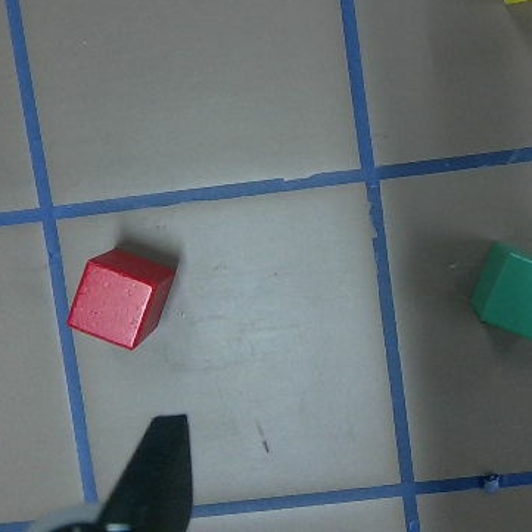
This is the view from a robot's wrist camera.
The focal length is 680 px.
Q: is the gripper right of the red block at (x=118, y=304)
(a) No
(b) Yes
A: b
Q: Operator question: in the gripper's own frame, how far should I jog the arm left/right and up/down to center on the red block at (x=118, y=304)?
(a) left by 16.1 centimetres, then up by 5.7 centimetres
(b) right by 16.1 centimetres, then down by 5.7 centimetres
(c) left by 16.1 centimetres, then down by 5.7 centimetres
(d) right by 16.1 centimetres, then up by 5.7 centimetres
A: c
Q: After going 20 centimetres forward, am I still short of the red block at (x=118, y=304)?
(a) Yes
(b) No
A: a
